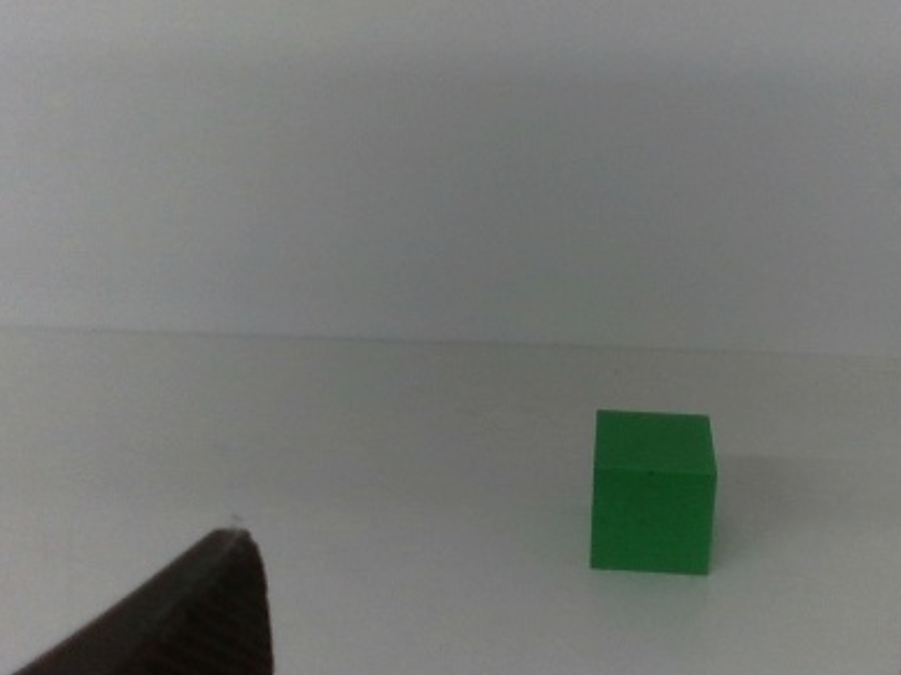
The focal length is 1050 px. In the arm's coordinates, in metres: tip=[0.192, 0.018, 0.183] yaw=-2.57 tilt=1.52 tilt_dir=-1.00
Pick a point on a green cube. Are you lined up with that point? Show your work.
Green cube: pixel (653, 455)
Where the gripper would land if lowered straight down: below the image
Gap right in the image ≈ 0.047 m
Gap up in the image ≈ 0.290 m
Image right, in the arm's axes = (cos(yaw), sin(yaw)) = (cos(-2.57), sin(-2.57)) = (-0.841, -0.541)
Image up, in the arm's axes = (-sin(yaw), cos(yaw)) = (0.541, -0.841)
Move = gap right * image right + gap up * image up = 0.047 * (-0.841, -0.541) + 0.290 * (0.541, -0.841) = (0.117, -0.269) m
New position = tip + move = (0.192, 0.018) + (0.117, -0.269) = (0.309, -0.251) m
Distance to move = sqrt(0.117^2 + (-0.269)^2) = 0.293 m
Lined up (within 0.02 m)? 0.293 >= 0.02, so no
